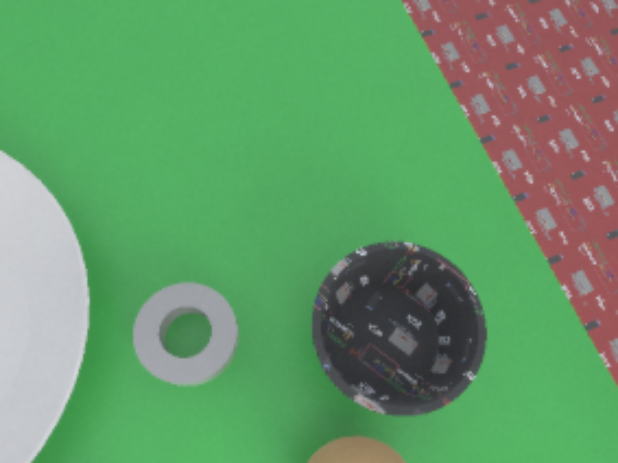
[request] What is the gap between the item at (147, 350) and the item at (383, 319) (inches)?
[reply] 1.9 inches
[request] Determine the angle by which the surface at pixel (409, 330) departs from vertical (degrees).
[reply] 90 deg
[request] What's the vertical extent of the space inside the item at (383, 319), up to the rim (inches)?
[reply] 1.8 inches
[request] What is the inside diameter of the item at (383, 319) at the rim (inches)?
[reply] 3.6 inches
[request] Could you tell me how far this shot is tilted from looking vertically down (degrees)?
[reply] 22 deg
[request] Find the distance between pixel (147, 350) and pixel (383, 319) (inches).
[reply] 5.9 inches
